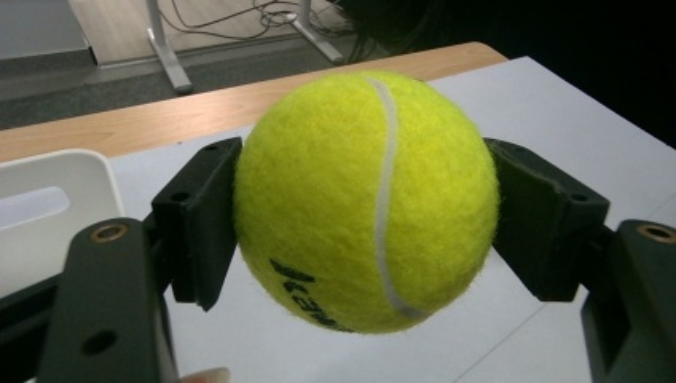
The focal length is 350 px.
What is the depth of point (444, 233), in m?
0.061
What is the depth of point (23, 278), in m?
0.224
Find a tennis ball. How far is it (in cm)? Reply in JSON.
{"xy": [367, 182], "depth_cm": 5.7}
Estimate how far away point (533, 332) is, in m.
0.269
